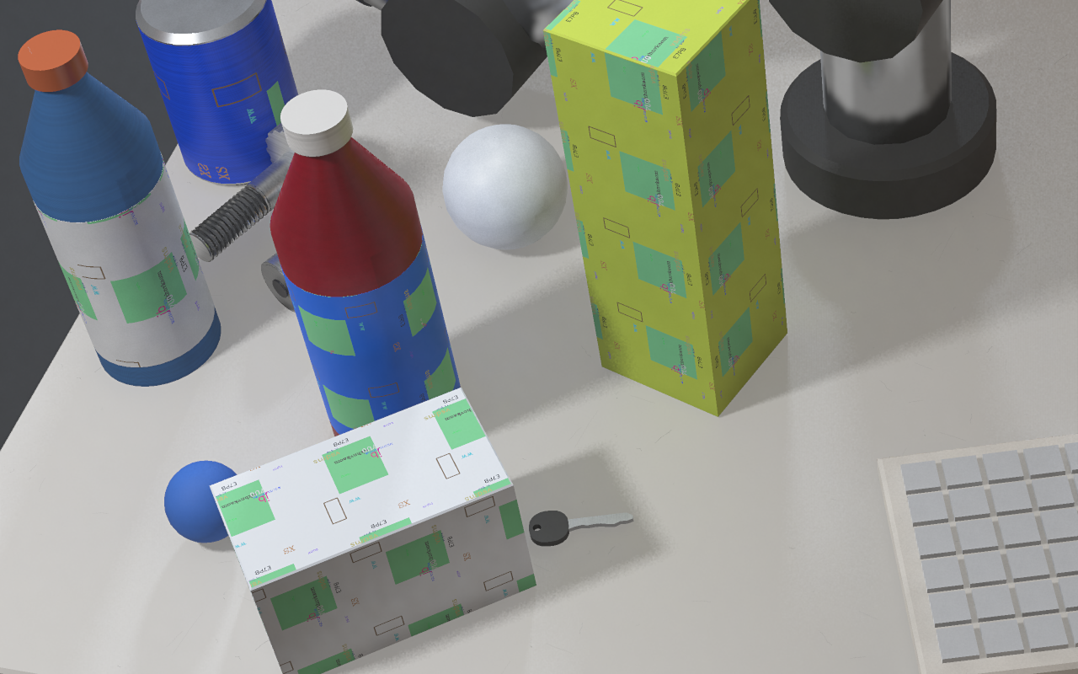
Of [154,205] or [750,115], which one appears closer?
[750,115]

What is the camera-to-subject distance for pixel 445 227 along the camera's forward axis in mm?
1201

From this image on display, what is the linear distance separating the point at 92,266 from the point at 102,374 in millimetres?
92

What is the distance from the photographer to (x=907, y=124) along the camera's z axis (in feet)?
3.725

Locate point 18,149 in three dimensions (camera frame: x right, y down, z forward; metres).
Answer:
(-0.569, -0.205, 2.388)

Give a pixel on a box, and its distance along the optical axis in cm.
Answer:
(673,189), 97.5 cm

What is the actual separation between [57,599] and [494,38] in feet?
1.222

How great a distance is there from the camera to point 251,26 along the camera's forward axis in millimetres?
1181

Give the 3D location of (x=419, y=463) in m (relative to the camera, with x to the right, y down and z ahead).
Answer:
(-0.054, 0.057, 0.983)

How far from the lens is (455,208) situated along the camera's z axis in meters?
1.149

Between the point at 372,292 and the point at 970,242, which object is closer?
the point at 372,292

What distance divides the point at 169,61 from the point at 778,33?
0.353 m

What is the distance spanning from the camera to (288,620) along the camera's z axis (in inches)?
38.14

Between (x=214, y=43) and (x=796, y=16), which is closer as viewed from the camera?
(x=796, y=16)

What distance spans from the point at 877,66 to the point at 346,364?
1.024 feet

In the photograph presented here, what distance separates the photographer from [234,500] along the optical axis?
0.983m

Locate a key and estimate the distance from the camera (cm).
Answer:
[562, 526], 103.8 cm

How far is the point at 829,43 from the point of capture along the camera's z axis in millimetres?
1092

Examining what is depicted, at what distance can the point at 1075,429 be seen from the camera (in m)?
1.040
